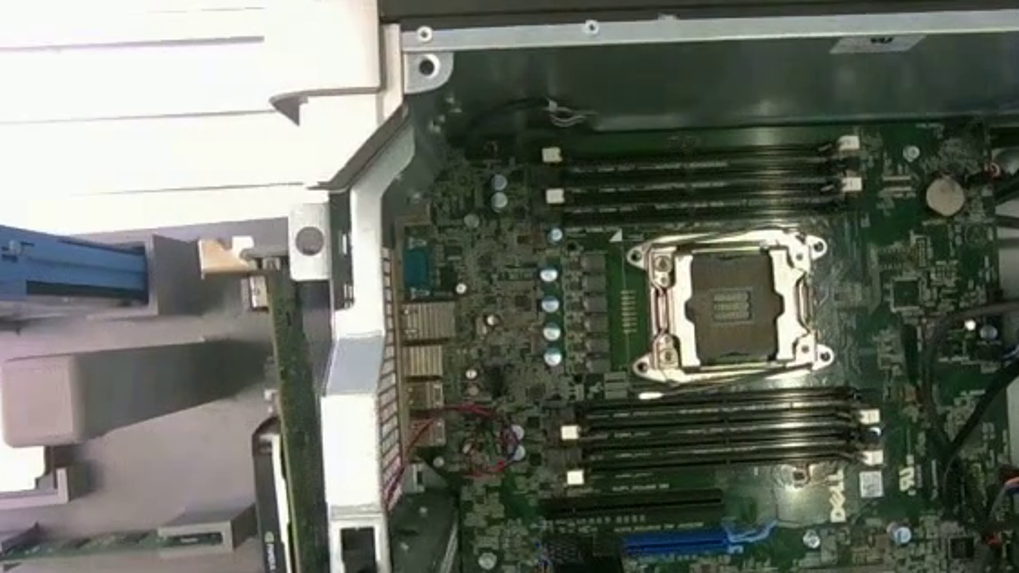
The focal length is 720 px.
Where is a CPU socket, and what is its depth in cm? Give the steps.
Location: (727, 294)
Edges: (725, 235), (734, 376)
Size in the image = √((734 − 725)² + (376 − 235)²) = 141 px
True size ≈ 7.1 cm
Depth = focal length × true size / size in the image = 720 × 7.1 / 141 = 36.3 cm
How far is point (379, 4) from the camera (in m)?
0.21
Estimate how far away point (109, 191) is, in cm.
37.5
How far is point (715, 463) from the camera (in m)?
0.36
